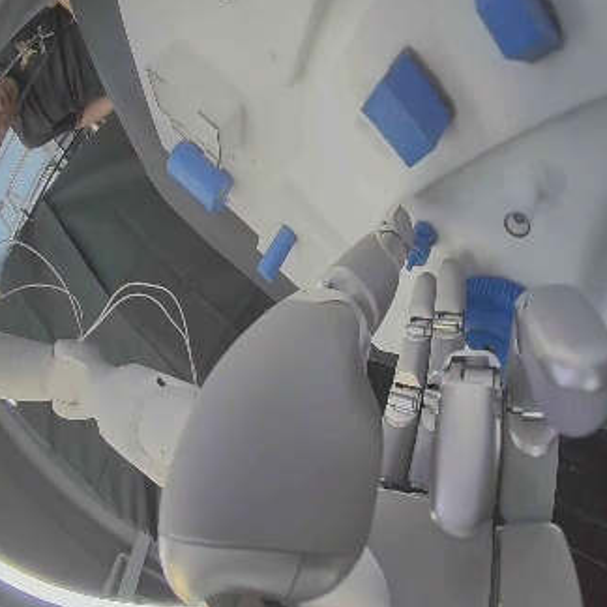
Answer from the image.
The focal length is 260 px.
In this image, is point column 321, row 133 over 9in away from the camera?
no
In this image, is the small blue peg at column 422, row 240 over 3.1in away from the camera?
yes
In this image, is the blue ridged wheel at column 489, row 306 over 3.2in away from the camera?
yes
In this image, is point column 469, row 88 over 0.9in away from the camera?
yes
In this image, is point column 317, row 90 over 2in away from the camera?
yes
In this image, is point column 521, row 115 over 1.1in away from the camera?
yes
Tell me the distance from the camera to point column 281, row 238. Measure in inches. Digits only.
8.2
